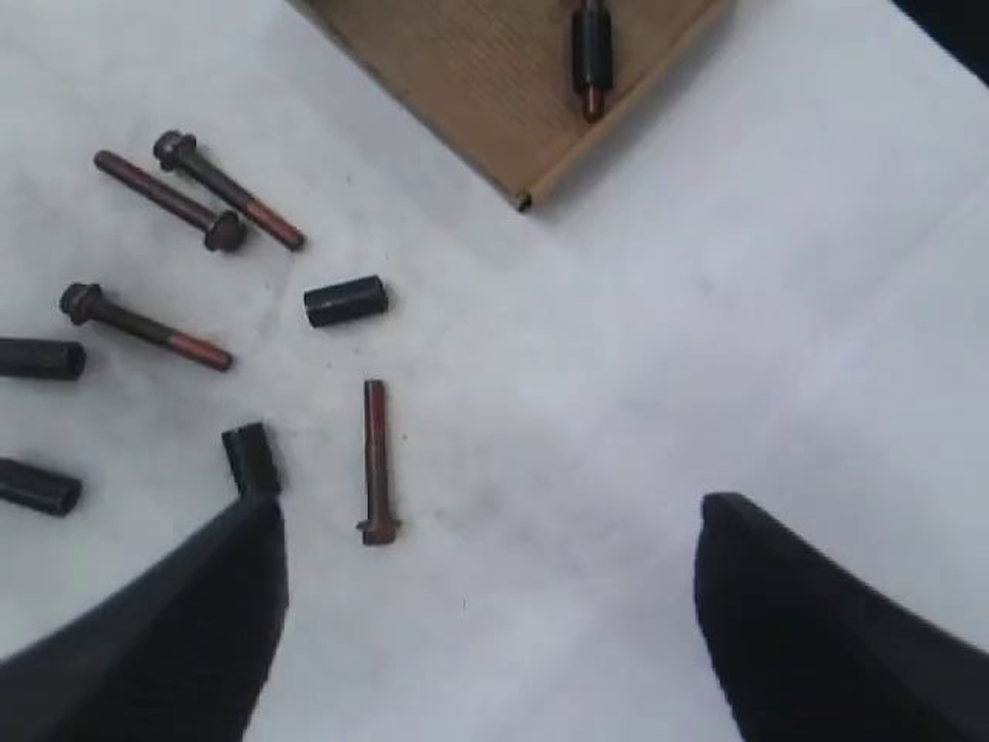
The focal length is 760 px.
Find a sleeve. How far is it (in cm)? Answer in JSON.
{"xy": [345, 299], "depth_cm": 33.2}
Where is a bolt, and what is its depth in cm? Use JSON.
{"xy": [377, 461], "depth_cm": 33.6}
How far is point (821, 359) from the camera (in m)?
0.352
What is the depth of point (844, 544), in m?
0.351
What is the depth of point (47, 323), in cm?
34.2
